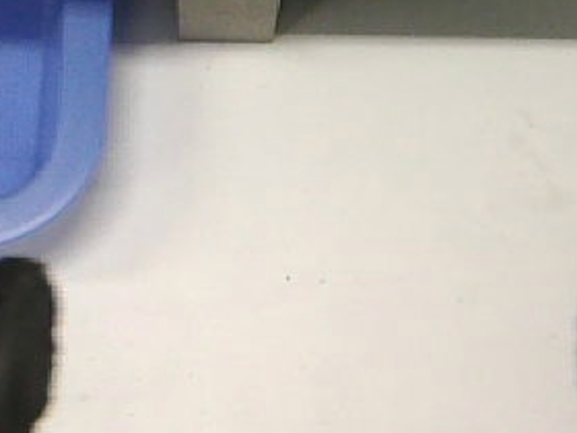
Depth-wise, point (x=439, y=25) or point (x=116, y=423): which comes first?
Point (x=116, y=423).
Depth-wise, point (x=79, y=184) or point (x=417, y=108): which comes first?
Point (x=79, y=184).
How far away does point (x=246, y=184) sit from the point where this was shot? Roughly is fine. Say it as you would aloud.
Thirty-three centimetres.
